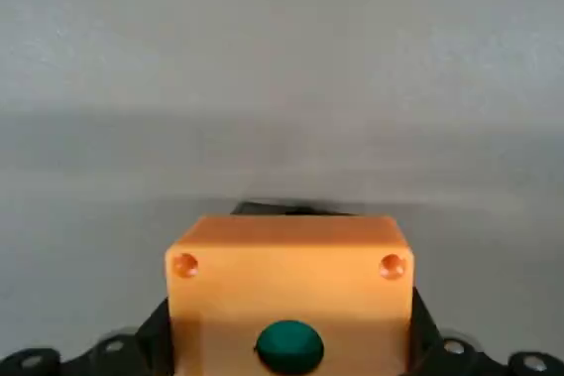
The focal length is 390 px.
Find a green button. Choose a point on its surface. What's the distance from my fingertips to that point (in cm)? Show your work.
Where the fingertips would meet: pixel (298, 296), depth ≈ 15.6 cm
Green button: pixel (289, 346), depth ≈ 12.2 cm
Ahead = object depth − fingertip depth = 12.2 − 15.6 = -3.4 cm
Right of the fingertips ≈ -0.1 cm
Down from the fingertips ≈ 0.5 cm
Straight-line distance = √(ahead² + right² + down²) = √((-3.4)² + (-0.1)² + 0.5²) = 3.4 cm
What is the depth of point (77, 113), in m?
0.190
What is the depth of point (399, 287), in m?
0.117
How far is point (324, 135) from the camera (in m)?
0.194
